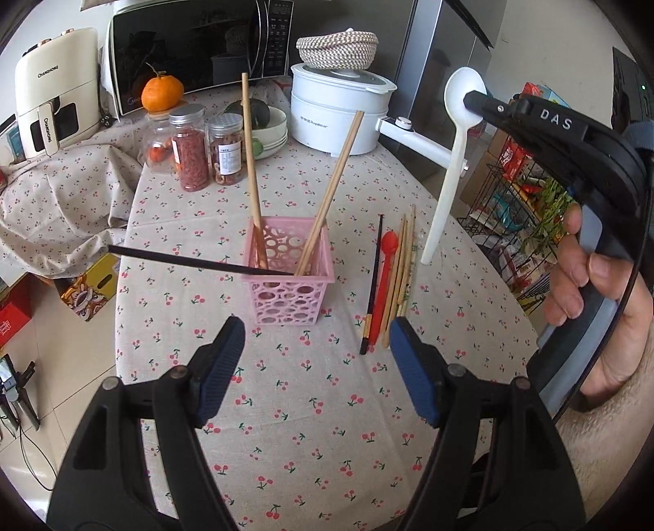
Query: If I'm looking through this camera, how far away is the pink basket at x=289, y=280 in cm? Round it.
Result: 20 centimetres
Query: Camera distance of the white spoon at x=453, y=165 in cm? Round it.
Result: 15 centimetres
Query: Is the camera closer to the spot at pixel x=462, y=142 than to the red spoon at x=384, y=282?
Result: yes
Query: I need the depth offset of the spot at pixel x=279, y=181 relative to the spot at pixel x=339, y=295, please. Answer in cm. Round it.
Result: 13 centimetres
Query: Give me the range from the camera to the spot at pixel x=254, y=61. Answer in cm. Round it.
Result: 47 centimetres
